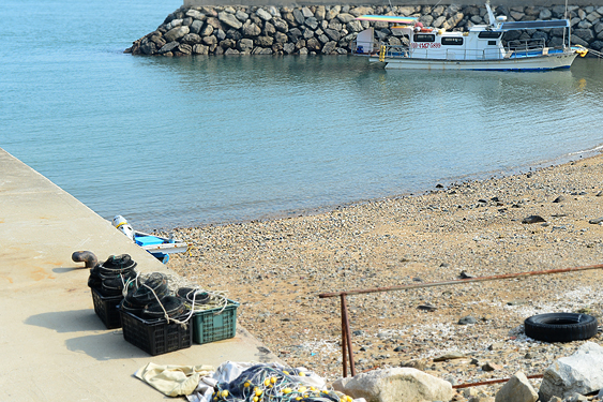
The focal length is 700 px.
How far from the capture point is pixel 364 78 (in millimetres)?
41000

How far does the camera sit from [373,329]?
30.4 ft

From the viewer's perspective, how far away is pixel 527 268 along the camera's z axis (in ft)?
37.0

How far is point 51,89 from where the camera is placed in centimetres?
3865

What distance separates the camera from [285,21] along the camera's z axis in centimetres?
4901

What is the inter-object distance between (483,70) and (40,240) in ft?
120

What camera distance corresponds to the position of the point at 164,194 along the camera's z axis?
20167 millimetres

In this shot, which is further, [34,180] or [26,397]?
[34,180]

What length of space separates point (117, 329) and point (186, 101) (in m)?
28.6

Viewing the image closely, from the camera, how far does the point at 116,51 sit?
5371 cm

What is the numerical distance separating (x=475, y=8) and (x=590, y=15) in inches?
299

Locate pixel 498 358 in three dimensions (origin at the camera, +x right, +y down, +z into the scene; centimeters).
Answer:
(226, 181, 798)

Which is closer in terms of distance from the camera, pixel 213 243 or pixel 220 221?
pixel 213 243

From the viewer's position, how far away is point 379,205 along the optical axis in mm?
18310

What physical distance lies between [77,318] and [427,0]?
46011mm

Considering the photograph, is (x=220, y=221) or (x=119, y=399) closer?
(x=119, y=399)

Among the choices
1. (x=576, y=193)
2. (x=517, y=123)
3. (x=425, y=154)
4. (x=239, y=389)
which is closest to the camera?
(x=239, y=389)

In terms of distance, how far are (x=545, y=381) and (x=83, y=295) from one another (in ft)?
16.6

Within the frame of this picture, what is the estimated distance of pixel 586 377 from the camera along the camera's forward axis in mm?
6219

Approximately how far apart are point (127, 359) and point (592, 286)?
688 centimetres

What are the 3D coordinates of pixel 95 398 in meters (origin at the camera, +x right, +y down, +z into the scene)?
(-1.74, 1.67, 5.95)

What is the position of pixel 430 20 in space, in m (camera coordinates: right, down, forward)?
(8.96, -12.54, 48.65)

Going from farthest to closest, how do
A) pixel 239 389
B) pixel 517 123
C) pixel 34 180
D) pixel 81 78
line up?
pixel 81 78 → pixel 517 123 → pixel 34 180 → pixel 239 389
